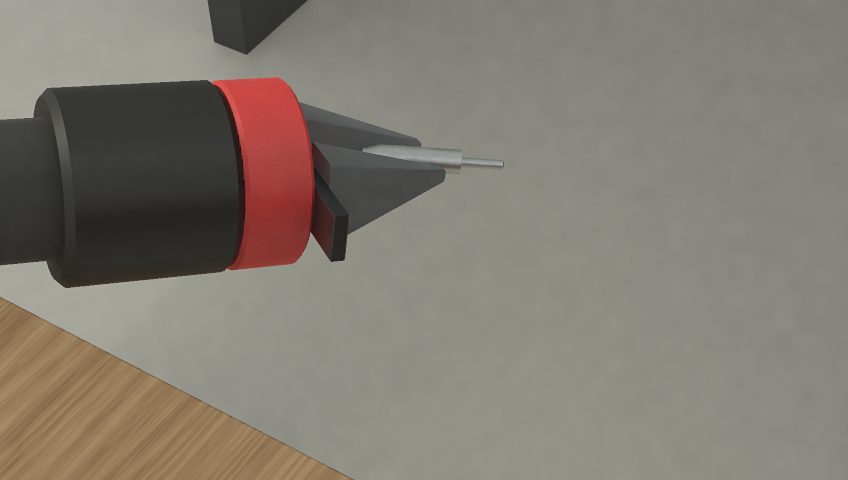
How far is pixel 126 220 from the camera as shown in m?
0.514

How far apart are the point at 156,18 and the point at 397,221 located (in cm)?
72.0

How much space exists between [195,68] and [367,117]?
347mm

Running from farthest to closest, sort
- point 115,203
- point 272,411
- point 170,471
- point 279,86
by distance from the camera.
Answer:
point 272,411
point 170,471
point 279,86
point 115,203

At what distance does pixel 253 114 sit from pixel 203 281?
178.9 centimetres

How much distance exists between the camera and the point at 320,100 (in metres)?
2.598

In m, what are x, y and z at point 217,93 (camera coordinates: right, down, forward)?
(-0.075, -0.054, 0.539)

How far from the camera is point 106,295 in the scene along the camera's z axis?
2283 millimetres

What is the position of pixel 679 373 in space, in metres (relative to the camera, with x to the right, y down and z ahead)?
(0.372, 0.194, 2.148)

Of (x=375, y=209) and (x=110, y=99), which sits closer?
(x=110, y=99)

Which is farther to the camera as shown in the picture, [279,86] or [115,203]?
[279,86]

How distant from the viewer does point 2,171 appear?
1.661 feet

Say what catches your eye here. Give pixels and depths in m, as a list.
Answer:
- plug [434,157]: 0.590 m

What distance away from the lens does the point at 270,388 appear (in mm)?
2147

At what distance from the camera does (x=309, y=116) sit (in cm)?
58.0

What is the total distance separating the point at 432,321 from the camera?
223.0 cm

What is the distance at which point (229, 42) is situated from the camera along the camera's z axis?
8.830 feet

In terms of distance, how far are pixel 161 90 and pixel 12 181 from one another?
6.4 centimetres
